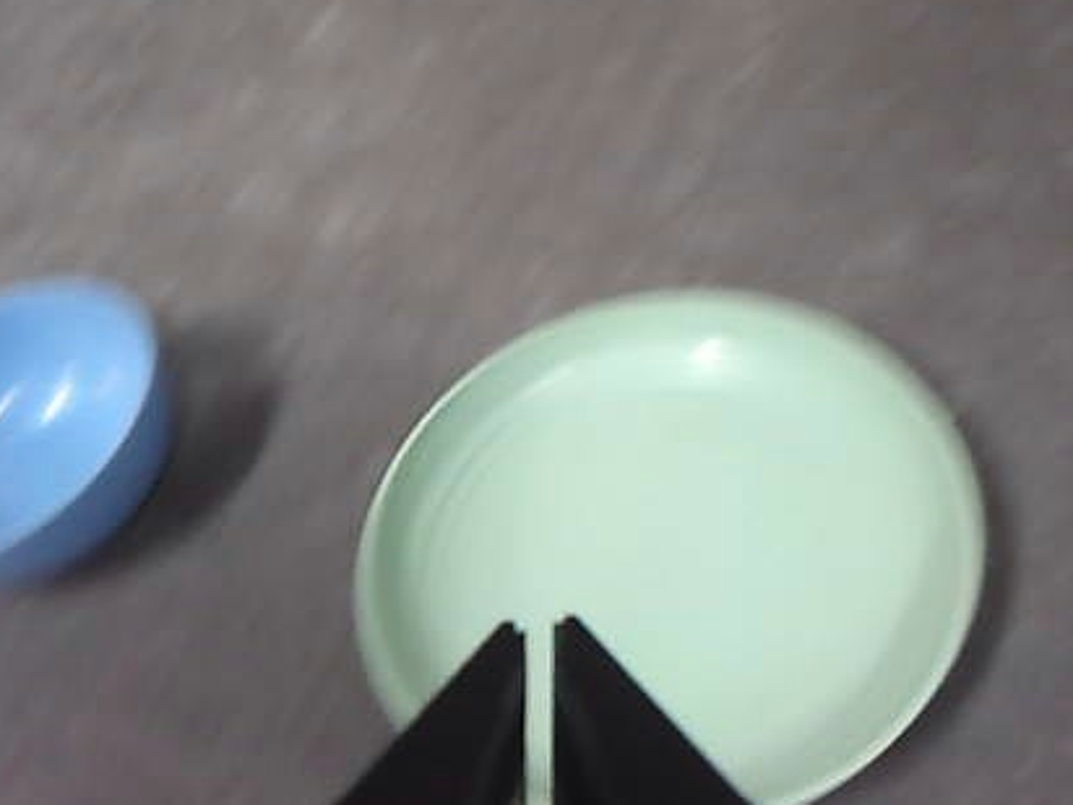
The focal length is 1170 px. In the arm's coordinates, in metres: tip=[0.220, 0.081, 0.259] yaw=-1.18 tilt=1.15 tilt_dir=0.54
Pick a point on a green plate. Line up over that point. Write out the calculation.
Green plate: pixel (683, 540)
Spot straight below the gripper: below the picture
Gap right in the picture ≈ -0.017 m
Gap up in the picture ≈ 0.169 m
Picture right, in the arm's axes = (cos(yaw), sin(yaw)) = (cos(-1.18), sin(-1.18)) = (0.381, -0.925)
Picture up, in the arm's axes = (-sin(yaw), cos(yaw)) = (0.925, 0.381)
Move = gap right × picture right + gap up × picture up = -0.017 × (0.381, -0.925) + 0.169 × (0.925, 0.381) = (0.150, 0.080) m
Goal = tip + move = (0.220, 0.081) + (0.150, 0.080) = (0.370, 0.161) m
Length of the move = √(0.150² + 0.080²) = 0.170 m
Lined up before moving (within 0.02 m)? 0.170 ≥ 0.02, so no
